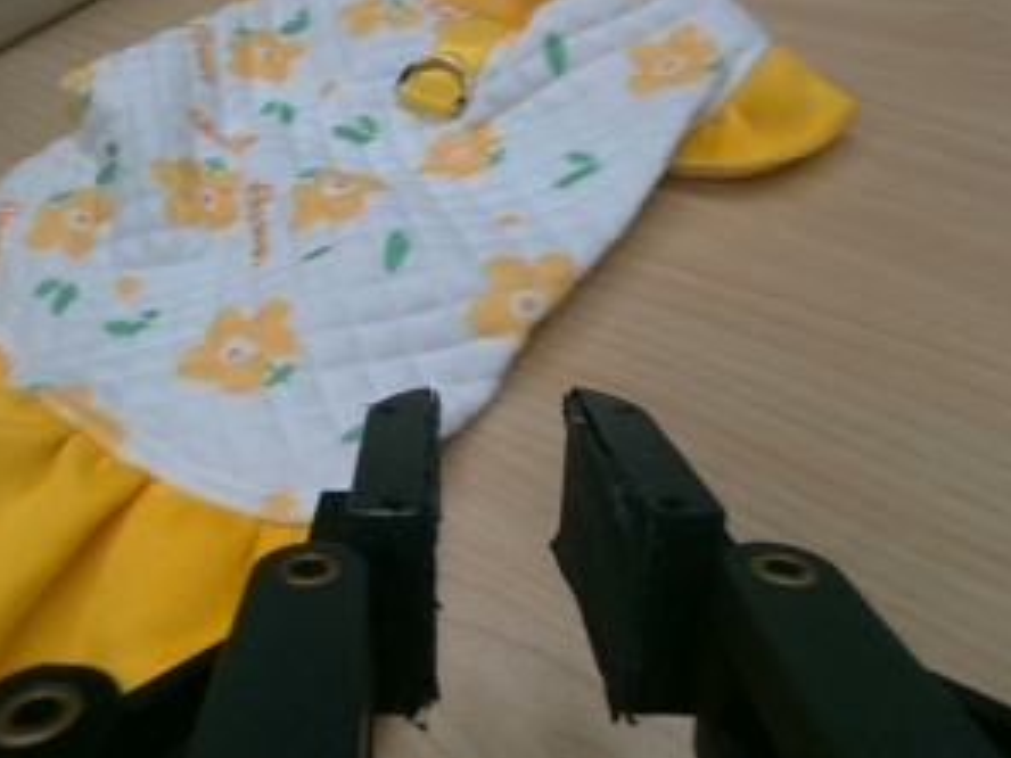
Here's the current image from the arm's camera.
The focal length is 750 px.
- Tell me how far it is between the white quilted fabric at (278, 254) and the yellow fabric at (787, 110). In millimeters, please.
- 149 mm
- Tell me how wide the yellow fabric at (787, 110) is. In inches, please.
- 1 in
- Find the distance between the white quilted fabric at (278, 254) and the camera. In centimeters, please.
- 20 cm
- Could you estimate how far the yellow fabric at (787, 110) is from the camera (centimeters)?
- 21 cm
